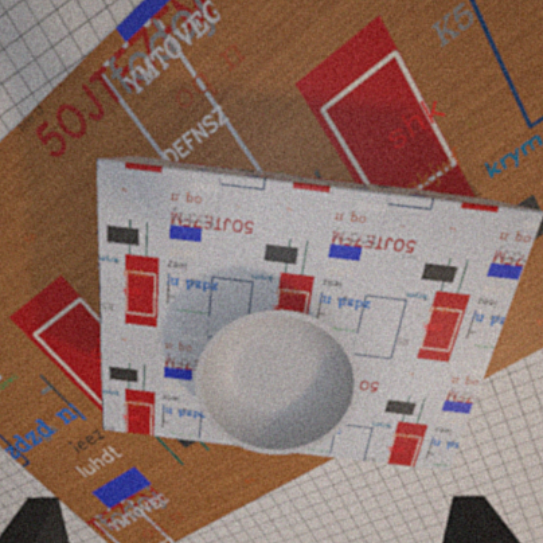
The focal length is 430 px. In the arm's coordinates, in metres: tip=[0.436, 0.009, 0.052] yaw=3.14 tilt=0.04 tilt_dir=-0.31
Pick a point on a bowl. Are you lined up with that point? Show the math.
Bowl: pixel (277, 382)
Where the gripper would land: (261, 360)
Offset right in the picture ≈ 0.009 m
Offset up in the picture ≈ -0.013 m
Picture right, in the arm's axes = (cos(yaw), sin(yaw)) = (cos(3.14), sin(3.14)) = (-1.000, 0.002)
Picture up, in the arm's axes = (-sin(yaw), cos(yaw)) = (-0.002, -1.000)
Move = offset right × picture right + offset up × picture up = 0.009 × (-1.000, 0.002) + (-0.013) × (-0.002, -1.000) = (-0.009, 0.013) m
Target = tip + move = (0.436, 0.009) + (-0.009, 0.013) = (0.427, 0.022) m
Length of the move = √((-0.009)² + 0.013²) = 0.016 m
Lined up (within 0.02 m)? 0.016 < 0.02, so yes
